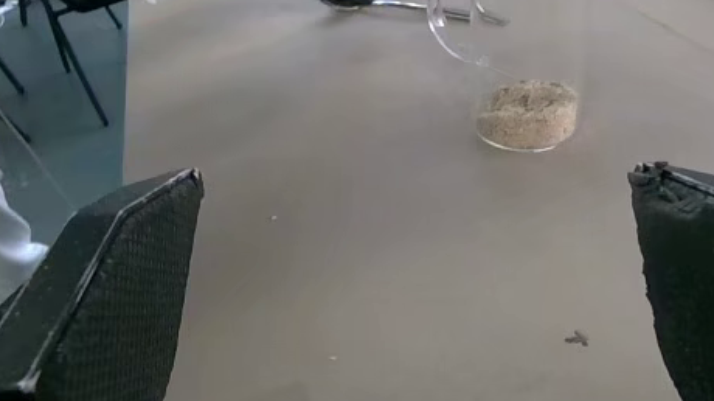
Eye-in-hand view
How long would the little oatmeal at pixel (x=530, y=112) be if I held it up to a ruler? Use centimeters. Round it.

That's around 5 cm.

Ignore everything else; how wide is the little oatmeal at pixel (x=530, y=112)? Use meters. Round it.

Just about 0.04 m.

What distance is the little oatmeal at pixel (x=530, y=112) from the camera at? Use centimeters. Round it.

That's 33 cm.

